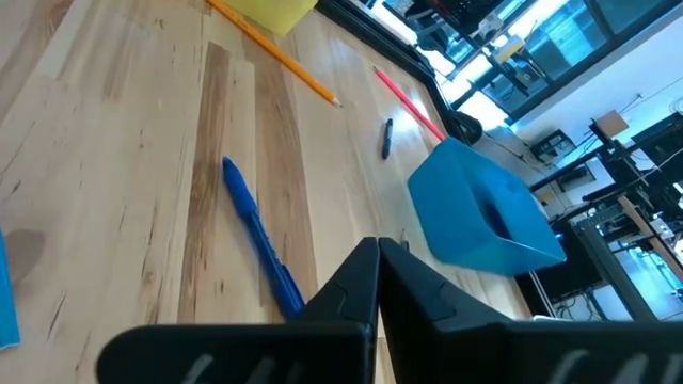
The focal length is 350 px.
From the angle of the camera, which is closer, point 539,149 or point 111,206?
point 111,206

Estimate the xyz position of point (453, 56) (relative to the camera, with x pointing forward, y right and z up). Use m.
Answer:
(3.560, 1.080, 1.410)

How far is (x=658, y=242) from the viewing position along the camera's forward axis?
2.244 meters

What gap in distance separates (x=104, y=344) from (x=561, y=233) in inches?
111.90

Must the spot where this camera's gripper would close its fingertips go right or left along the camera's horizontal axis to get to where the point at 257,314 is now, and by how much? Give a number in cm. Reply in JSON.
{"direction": "left", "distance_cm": 6.1}

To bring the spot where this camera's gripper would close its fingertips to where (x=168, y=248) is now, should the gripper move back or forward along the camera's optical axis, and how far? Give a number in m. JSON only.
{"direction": "forward", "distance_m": 0.070}

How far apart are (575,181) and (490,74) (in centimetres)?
151.0

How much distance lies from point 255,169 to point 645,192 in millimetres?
3504

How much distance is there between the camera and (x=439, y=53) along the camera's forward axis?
3615 millimetres

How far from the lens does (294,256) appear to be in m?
0.230

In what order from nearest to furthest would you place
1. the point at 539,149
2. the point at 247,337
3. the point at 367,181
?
the point at 247,337 → the point at 367,181 → the point at 539,149

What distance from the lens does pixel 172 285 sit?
170 mm

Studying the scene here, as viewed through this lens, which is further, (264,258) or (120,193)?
(264,258)

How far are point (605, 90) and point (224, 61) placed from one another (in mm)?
5249

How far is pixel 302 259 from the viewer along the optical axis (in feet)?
0.766

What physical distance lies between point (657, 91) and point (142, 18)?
17.554ft

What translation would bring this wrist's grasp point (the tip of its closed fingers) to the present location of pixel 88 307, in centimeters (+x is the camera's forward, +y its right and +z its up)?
(3.5, -12.0, -3.0)

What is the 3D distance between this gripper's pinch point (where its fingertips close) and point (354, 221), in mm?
185

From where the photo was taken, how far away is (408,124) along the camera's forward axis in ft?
1.627

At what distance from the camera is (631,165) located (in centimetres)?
278.8

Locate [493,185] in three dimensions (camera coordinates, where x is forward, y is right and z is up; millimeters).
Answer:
(470, 198, 10)

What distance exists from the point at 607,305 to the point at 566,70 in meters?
3.282

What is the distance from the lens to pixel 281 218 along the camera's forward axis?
24.2 cm

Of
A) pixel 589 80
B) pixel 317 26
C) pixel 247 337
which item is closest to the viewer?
pixel 247 337

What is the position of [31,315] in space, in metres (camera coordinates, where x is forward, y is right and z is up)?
(0.131, -0.122, -0.047)

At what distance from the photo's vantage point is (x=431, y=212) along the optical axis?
0.353 meters

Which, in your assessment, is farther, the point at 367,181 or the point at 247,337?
the point at 367,181
